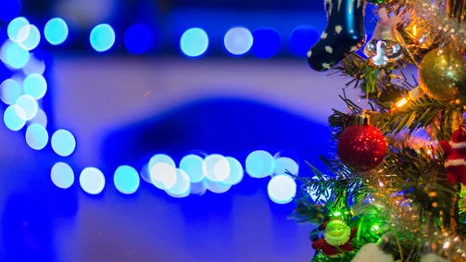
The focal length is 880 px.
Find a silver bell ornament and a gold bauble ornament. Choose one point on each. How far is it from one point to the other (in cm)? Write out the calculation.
Silver bell ornament: at (384, 41), depth ≈ 74.4 cm
Gold bauble ornament: at (443, 73), depth ≈ 69.7 cm
Gap across the image ≈ 5.0 cm
Depth gap = 74.4 - 69.7 = 4.7 cm
Straight-line distance = √(gap across the image² + depth gap²) = √(5.0² + 4.7²) = 6.9 cm
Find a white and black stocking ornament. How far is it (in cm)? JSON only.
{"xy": [340, 20], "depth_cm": 71.3}
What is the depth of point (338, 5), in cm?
72.2
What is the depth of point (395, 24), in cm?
75.4
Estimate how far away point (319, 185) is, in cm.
79.1
